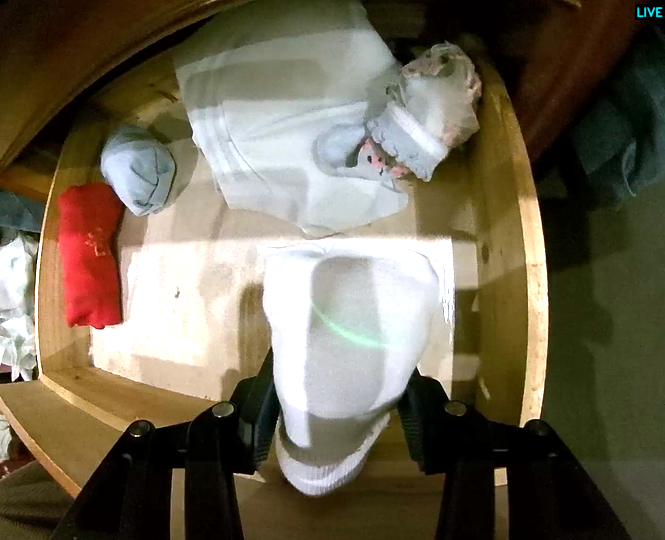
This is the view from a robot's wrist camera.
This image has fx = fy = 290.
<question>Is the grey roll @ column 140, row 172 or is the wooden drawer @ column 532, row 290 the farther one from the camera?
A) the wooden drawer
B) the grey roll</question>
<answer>B) the grey roll</answer>
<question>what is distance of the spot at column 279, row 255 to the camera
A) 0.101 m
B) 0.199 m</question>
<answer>A) 0.101 m</answer>
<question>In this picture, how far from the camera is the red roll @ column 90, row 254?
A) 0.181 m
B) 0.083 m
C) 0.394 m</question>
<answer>A) 0.181 m</answer>
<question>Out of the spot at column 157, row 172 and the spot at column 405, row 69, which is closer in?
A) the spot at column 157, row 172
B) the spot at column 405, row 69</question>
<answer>B) the spot at column 405, row 69</answer>
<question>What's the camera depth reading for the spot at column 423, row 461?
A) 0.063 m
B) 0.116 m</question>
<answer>A) 0.063 m</answer>
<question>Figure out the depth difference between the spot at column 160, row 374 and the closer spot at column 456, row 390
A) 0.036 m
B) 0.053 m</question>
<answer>A) 0.036 m</answer>
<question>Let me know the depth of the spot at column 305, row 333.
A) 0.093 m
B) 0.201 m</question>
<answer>A) 0.093 m</answer>
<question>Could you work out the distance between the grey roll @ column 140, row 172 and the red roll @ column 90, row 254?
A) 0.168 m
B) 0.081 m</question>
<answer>B) 0.081 m</answer>
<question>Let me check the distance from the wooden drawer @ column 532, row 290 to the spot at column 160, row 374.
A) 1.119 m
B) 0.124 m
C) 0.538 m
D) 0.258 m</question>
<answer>D) 0.258 m</answer>
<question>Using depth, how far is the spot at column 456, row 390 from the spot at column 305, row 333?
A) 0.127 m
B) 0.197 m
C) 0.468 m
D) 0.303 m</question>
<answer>A) 0.127 m</answer>
